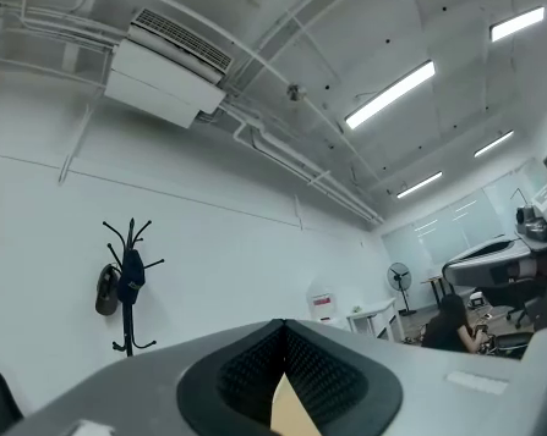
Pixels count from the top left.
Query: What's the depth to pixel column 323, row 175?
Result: 248 centimetres
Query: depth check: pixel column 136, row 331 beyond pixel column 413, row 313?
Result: no
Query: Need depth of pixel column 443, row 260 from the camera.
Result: 349 centimetres
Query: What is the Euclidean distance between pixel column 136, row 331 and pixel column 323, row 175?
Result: 256 centimetres
